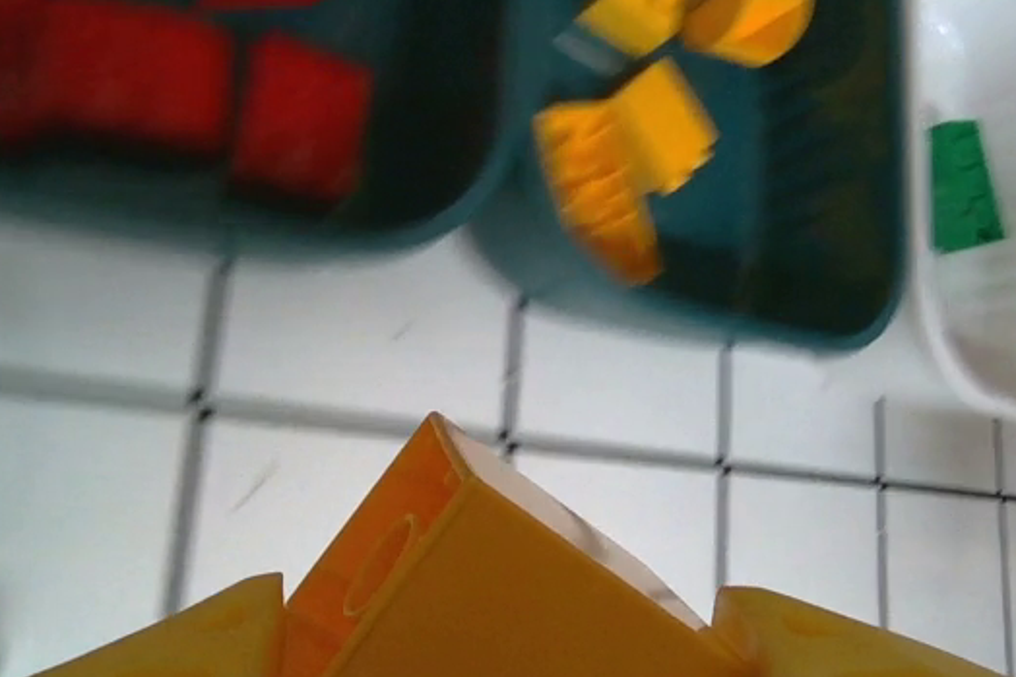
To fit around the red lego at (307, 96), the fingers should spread 3.5 cm.
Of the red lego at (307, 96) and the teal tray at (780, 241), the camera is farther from the teal tray.
